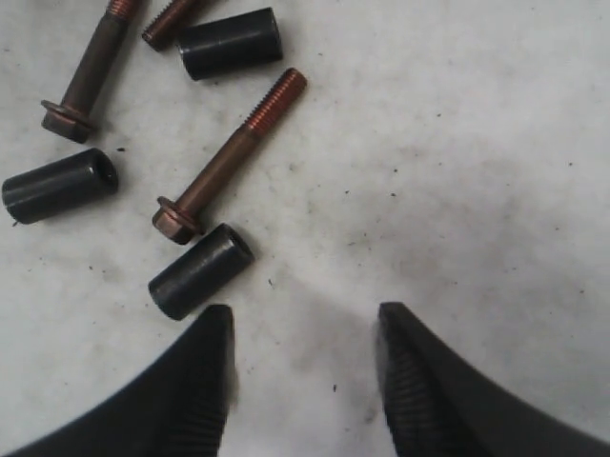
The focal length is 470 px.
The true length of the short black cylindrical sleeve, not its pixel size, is 4 cm.
